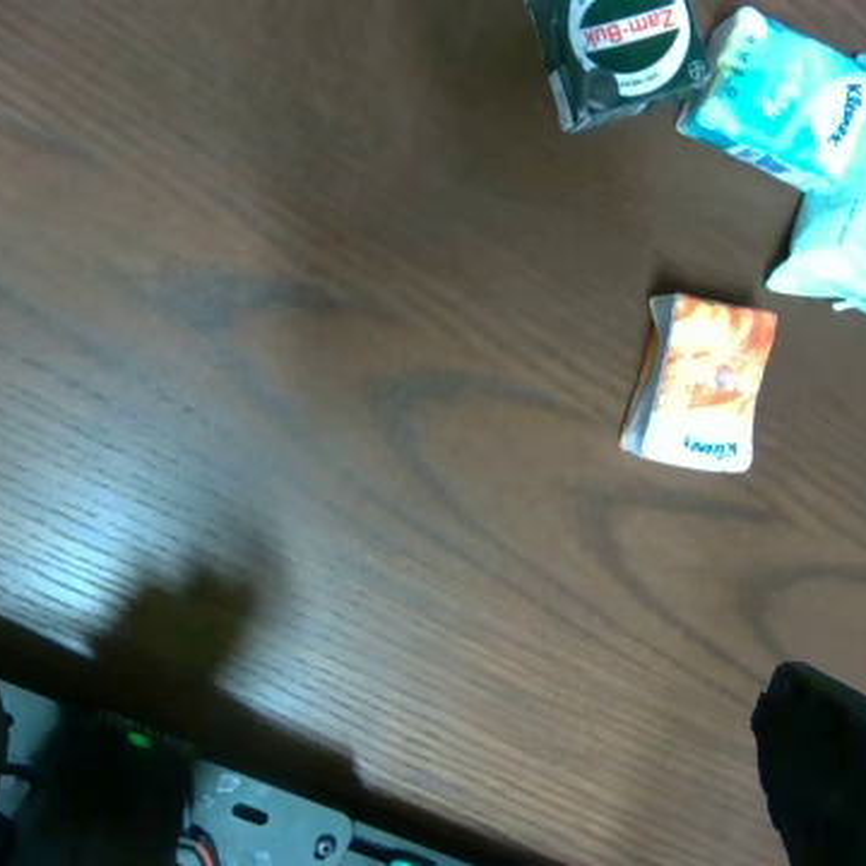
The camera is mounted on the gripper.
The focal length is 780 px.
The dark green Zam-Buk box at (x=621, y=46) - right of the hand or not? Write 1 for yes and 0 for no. 1
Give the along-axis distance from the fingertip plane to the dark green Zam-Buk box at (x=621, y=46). Around 11.7in forward.
